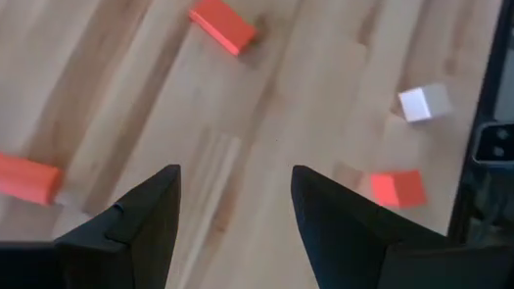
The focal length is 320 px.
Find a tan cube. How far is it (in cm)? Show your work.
Pixel: (425, 102)
Edges: (420, 87), (429, 119)
Size in the image = sqrt((429 - 420)**2 + (119 - 87)**2) = 33 px
Actual size ~ 3.2 cm
Depth = focal length * actual size / size in the image = 320 * 3.2 / 33 = 31.0 cm
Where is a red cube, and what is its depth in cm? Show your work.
Pixel: (397, 187)
Edges: (396, 172), (399, 208)
Size in the image = sqrt((399 - 396)**2 + (208 - 172)**2) = 36 px
Actual size ~ 3.2 cm
Depth = focal length * actual size / size in the image = 320 * 3.2 / 36 = 28.4 cm
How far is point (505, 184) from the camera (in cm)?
29.0
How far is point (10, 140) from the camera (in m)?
0.270
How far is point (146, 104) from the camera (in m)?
0.292
